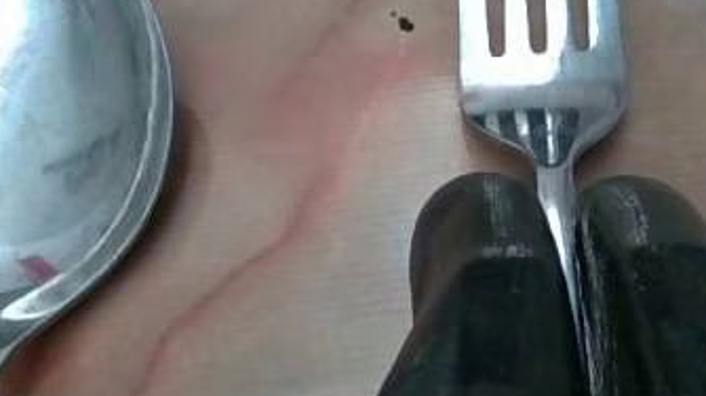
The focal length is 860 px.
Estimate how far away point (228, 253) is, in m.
0.12
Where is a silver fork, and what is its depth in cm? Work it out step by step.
Position in the image: (551, 100)
Endpoints: (459, 69), (624, 66)
Size in the image = √((624 − 459)² + (69 − 66)²) = 165 px
Actual size ≈ 2.5 cm
Distance = focal length × actual size ÷ size in the image = 860 × 2.5 ÷ 165 = 13.0 cm
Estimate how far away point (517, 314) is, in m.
0.07
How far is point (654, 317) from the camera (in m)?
0.07
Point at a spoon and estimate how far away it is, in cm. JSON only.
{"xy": [22, 104], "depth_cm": 11.2}
